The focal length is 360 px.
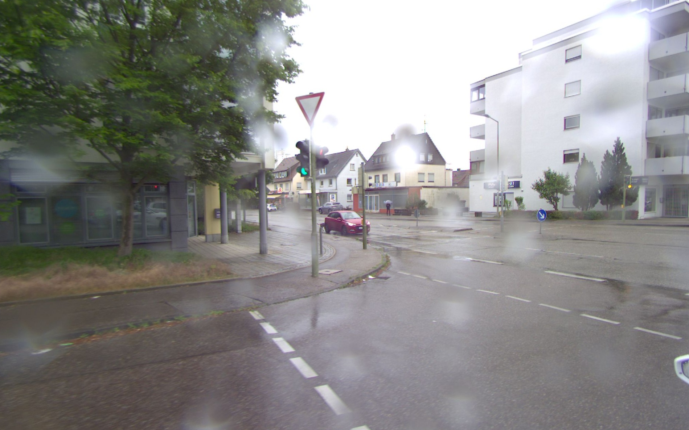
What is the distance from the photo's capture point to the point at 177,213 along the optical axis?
37.0 feet

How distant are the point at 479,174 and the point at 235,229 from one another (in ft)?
98.4

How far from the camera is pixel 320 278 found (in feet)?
27.5

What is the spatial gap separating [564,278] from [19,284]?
10673 mm

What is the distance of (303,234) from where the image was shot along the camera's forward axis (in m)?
20.8

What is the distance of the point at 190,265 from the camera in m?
7.93

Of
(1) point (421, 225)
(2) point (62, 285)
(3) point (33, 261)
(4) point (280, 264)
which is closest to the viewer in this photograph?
(2) point (62, 285)

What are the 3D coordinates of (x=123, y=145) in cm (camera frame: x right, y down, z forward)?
(-451, -137, 734)

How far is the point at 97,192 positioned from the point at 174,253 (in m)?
2.88

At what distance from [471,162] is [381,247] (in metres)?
32.3

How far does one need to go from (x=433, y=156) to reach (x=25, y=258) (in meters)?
48.6

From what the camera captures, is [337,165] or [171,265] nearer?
[171,265]

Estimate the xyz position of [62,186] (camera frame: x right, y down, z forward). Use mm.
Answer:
(-7894, -758, 10059)

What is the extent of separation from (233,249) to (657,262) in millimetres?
13426

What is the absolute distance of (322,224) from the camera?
2616cm

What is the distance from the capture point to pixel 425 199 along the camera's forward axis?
46373 millimetres

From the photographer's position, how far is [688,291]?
7.14 meters

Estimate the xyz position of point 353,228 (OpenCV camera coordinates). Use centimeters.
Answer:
(58, 78, 2212)

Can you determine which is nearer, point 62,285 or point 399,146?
point 62,285

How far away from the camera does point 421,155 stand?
49823 millimetres

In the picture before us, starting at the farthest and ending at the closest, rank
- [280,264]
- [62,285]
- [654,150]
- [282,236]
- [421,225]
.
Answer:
[654,150]
[421,225]
[282,236]
[280,264]
[62,285]

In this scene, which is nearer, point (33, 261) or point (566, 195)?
point (33, 261)

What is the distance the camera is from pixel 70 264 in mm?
6397
